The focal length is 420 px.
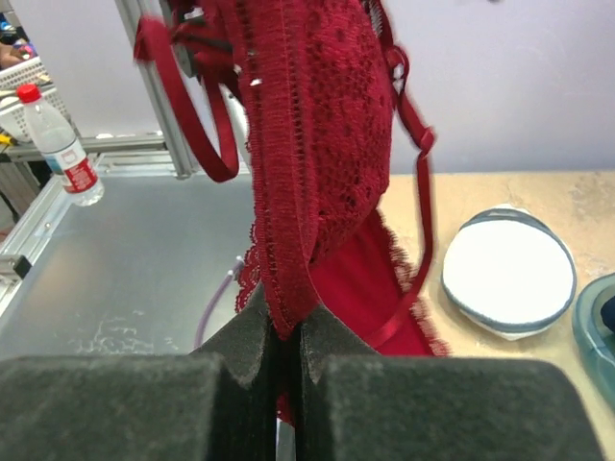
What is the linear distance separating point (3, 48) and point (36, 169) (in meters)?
0.377

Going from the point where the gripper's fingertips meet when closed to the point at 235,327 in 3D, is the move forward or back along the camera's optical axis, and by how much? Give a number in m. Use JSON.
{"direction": "back", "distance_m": 0.058}

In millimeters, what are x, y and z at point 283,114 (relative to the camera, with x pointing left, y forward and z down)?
(5, 88, -24)

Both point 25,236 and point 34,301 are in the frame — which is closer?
point 34,301

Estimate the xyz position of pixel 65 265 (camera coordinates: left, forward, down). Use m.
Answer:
(0.402, 0.674, 0.058)

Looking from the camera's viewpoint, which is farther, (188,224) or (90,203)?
(90,203)

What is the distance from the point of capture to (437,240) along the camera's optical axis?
65.7 centimetres

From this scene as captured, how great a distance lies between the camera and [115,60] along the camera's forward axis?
80.4cm

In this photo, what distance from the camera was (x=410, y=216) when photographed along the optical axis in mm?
698

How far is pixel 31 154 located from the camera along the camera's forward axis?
1044 millimetres

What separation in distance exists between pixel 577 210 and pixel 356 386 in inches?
30.45

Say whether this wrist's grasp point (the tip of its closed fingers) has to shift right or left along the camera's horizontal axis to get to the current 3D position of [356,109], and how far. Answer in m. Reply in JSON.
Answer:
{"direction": "right", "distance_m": 0.021}

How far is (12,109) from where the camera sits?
1053mm

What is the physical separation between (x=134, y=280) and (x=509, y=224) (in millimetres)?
557

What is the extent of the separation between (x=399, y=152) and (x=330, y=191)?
0.699 m

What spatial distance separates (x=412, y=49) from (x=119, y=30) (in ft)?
1.734

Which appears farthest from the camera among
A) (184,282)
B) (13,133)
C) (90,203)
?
(13,133)

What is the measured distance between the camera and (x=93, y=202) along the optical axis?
78.0 centimetres

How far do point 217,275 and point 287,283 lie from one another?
1.820 feet

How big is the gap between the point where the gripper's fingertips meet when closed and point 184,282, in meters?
0.513

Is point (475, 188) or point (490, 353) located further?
point (475, 188)

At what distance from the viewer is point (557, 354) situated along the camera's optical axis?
1.675 feet

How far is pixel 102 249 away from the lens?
0.692m

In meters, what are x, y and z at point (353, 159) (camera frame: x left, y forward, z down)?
(-0.013, 0.118, -0.020)

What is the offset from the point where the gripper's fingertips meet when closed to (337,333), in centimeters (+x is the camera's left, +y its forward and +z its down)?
(-1.4, -6.0, 0.4)

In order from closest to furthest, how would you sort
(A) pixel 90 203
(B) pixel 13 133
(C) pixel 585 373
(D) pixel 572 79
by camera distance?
(C) pixel 585 373 < (D) pixel 572 79 < (A) pixel 90 203 < (B) pixel 13 133

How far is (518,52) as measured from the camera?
653 mm
